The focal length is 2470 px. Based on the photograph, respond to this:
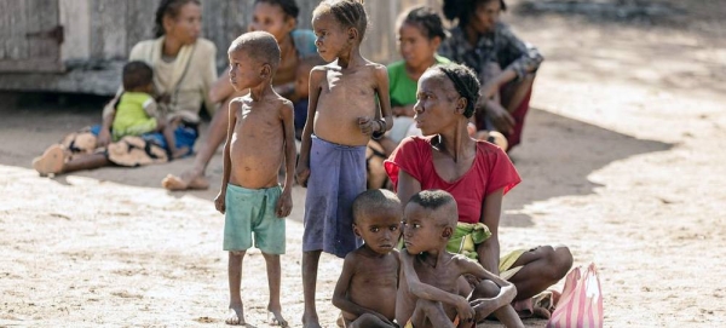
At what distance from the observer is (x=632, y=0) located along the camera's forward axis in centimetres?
3473

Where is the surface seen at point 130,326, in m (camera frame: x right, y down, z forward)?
(-0.85, 0.59, 8.97)

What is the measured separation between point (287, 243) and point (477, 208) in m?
3.10

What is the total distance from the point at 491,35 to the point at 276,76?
1941 millimetres

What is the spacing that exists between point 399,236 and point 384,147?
5.53 m

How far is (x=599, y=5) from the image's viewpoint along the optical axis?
3408 cm

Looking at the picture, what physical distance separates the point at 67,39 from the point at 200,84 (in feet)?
6.77

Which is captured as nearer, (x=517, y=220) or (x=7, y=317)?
(x=7, y=317)

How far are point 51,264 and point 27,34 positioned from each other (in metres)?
7.67

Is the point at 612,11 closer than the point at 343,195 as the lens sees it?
No

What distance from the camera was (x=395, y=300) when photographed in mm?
8916

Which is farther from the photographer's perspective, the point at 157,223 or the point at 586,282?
the point at 157,223

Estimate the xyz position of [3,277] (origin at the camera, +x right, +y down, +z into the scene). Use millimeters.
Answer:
(-1501, 474, 10304)

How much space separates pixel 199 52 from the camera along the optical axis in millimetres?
16726

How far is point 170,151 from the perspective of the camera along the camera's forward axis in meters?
16.2

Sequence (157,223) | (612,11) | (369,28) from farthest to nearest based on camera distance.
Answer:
(612,11), (157,223), (369,28)

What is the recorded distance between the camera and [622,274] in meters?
11.0

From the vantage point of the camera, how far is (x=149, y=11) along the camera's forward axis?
18488 millimetres

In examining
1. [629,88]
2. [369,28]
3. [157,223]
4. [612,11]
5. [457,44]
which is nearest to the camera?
[369,28]

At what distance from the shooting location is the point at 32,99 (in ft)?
65.7

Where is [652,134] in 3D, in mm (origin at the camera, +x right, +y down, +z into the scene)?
(2246, -225, 19142)

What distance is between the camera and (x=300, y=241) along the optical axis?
12.1m

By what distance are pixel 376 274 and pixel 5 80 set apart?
10288 mm
